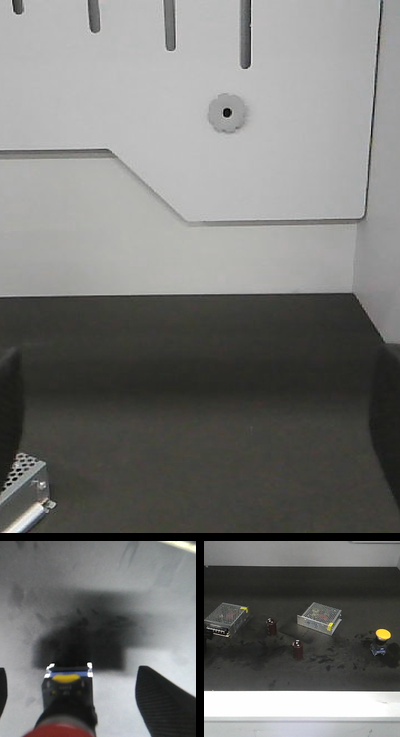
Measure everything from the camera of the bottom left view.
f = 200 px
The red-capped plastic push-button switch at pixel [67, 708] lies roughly 18 mm from the fingertips.
